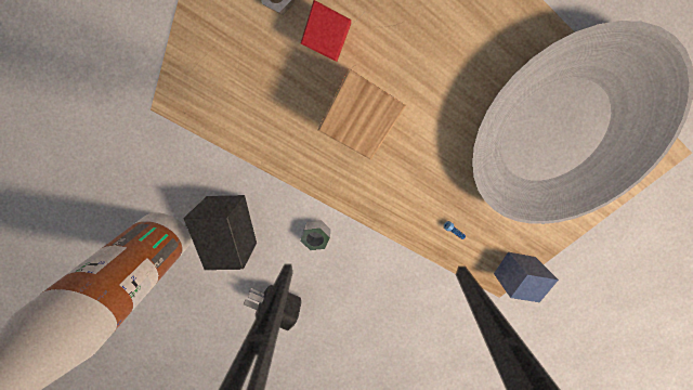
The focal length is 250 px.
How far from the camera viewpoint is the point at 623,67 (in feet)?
0.56

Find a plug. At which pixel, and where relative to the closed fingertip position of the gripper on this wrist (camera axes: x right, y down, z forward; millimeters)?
[288, 311], offset (-73, 98, 175)

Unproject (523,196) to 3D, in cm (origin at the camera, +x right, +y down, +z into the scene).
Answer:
(15.6, 0.1, 21.8)

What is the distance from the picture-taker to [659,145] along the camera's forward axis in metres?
0.19

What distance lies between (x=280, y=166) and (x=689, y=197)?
38.0 cm

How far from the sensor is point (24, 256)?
0.885 ft

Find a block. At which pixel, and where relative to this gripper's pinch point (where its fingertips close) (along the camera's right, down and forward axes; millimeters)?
(325, 30), offset (-23, -128, 59)

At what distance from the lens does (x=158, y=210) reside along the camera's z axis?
0.24 metres

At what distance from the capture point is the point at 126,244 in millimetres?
202

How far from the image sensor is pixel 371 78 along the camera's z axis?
0.19 metres

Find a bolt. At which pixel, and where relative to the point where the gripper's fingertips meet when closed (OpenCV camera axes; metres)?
(454, 230), offset (0.094, 0.006, 0.148)

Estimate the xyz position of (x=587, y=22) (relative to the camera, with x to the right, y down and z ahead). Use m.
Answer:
(0.165, -0.118, 0.170)

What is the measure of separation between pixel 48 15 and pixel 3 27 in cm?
3.6

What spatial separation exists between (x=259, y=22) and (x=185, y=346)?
15.97 inches

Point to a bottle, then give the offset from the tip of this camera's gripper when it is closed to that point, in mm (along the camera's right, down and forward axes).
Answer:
(88, 303), offset (-178, 43, 68)

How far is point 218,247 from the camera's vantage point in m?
0.21

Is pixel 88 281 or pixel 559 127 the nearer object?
pixel 88 281

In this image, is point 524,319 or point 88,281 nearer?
point 88,281

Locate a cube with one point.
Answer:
(361,115)

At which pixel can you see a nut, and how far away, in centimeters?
(313, 241), 25.1 centimeters

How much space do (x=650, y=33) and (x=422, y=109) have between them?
5.38 inches

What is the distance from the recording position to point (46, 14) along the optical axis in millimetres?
169

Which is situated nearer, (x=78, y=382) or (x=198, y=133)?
(x=198, y=133)
